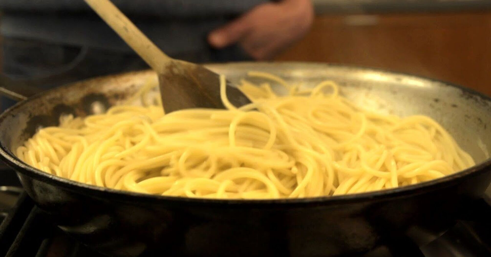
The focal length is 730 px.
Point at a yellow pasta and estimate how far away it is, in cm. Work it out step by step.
Pixel: (249, 147)
Edges: (19, 147), (459, 147)
Span in pixels = 459 - 19 = 440 px
True span ~ 26.0 cm
Distance = focal length * true span / span in pixels = 730 * 26.0 / 440 = 43.1 cm
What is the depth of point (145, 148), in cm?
42.5
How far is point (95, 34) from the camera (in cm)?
55.6
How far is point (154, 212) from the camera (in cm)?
32.9
